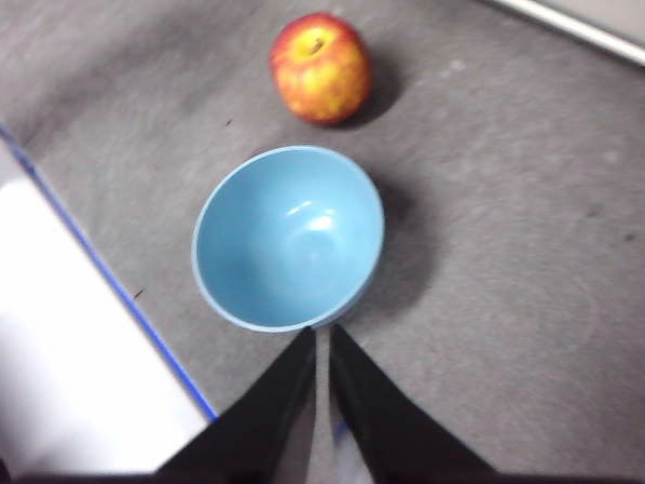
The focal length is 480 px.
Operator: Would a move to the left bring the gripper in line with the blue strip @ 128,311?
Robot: yes
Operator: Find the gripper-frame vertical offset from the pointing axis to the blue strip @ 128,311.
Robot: down: 12.1 centimeters
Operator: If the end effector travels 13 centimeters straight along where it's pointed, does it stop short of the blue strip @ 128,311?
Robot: yes
